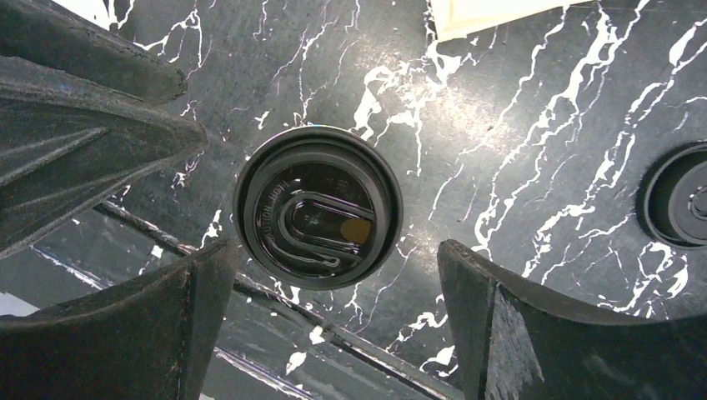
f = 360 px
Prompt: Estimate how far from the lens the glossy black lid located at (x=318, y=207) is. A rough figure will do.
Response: Approximately 175 mm.

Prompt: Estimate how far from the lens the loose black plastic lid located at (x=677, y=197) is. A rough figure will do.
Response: Approximately 276 mm.

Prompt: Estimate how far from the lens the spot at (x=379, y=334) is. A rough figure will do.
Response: Approximately 336 mm.

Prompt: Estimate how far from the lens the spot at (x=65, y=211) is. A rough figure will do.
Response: Approximately 118 mm.

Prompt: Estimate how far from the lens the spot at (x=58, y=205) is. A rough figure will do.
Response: Approximately 117 mm.

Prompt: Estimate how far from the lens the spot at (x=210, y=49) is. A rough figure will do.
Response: Approximately 281 mm.

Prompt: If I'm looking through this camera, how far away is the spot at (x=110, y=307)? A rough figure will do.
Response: Approximately 77 mm.

